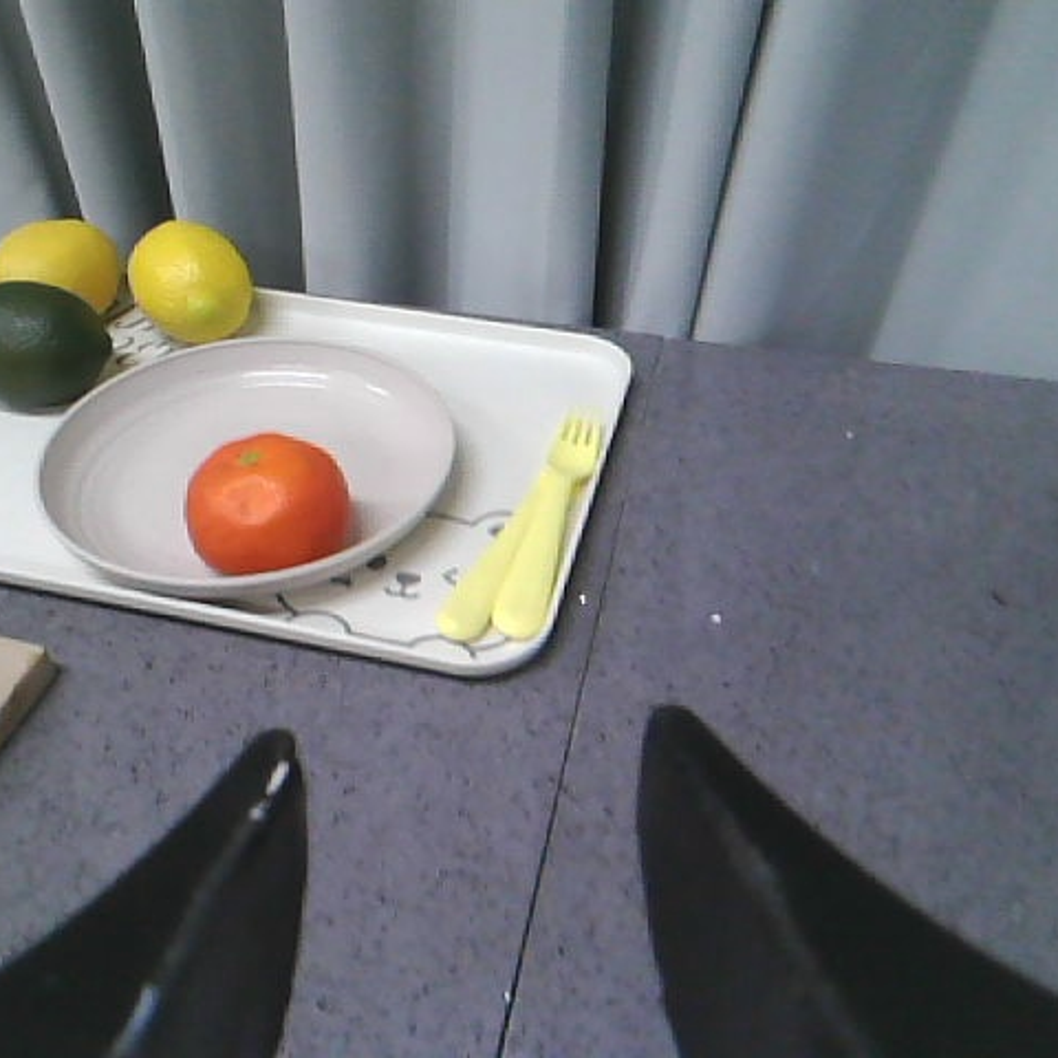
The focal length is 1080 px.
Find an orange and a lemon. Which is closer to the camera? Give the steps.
Orange: at (265, 497), depth: about 45.0 cm
Lemon: at (188, 276), depth: about 60.3 cm
Compare the depths: 45.0 < 60.3
Closer: orange
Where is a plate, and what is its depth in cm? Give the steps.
Position in the image: (124, 452)
Edge pixels: (38, 469), (450, 469)
Size in pixels = 450 - 38 = 412 px
Real size: about 19.5 cm
Distance from the camera = focal length * real size / size in pixels = 1080 * 19.5 / 412 = 51.1 cm
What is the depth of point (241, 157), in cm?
69.9
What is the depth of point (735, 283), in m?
0.632
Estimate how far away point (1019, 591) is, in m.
0.483
